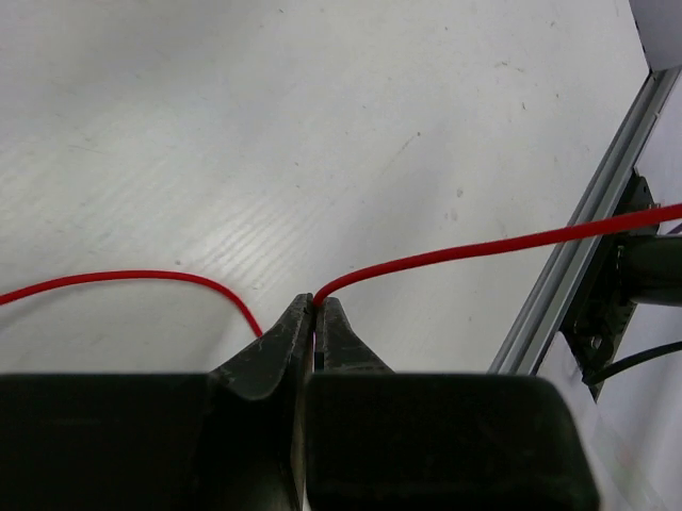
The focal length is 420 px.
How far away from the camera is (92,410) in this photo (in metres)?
0.03

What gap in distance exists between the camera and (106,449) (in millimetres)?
31

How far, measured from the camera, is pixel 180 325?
16.6 centimetres

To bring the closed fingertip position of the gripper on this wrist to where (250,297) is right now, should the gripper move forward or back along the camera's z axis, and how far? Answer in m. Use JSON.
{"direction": "forward", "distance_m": 0.034}

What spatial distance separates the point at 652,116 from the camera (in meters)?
0.45

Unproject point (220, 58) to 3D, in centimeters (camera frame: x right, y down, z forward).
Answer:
(-4.7, -8.5, 17.4)

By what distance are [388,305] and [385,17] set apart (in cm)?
15.7

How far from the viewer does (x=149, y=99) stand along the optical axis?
159 millimetres

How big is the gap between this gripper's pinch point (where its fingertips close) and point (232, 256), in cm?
5.1

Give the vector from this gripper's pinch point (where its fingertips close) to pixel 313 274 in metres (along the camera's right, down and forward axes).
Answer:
(-0.004, -0.010, 0.053)

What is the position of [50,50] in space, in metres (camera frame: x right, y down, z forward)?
(-0.096, -0.071, 0.141)

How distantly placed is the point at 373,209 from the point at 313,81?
2.77 inches

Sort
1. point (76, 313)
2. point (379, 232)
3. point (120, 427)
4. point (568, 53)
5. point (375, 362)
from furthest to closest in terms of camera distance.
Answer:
point (568, 53) > point (379, 232) > point (76, 313) > point (375, 362) > point (120, 427)

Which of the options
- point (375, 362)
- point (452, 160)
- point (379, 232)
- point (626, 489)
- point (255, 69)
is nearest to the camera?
point (375, 362)

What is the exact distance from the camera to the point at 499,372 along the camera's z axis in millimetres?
292

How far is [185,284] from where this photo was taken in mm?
168

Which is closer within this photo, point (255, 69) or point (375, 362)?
point (375, 362)

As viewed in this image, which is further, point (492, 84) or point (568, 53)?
point (568, 53)

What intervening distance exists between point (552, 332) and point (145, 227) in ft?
1.02

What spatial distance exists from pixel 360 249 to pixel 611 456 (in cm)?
38.2

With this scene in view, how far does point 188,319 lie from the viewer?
0.17 metres

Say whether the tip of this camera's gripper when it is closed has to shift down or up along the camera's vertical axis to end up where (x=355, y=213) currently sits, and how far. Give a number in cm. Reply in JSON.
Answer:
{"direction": "up", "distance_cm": 4.1}

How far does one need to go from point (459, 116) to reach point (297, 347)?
8.63 inches

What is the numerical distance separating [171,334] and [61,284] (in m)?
0.04

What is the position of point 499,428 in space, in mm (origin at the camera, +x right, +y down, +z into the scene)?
(13, 13, 31)

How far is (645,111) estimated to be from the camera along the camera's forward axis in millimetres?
458

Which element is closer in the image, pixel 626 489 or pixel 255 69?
pixel 255 69
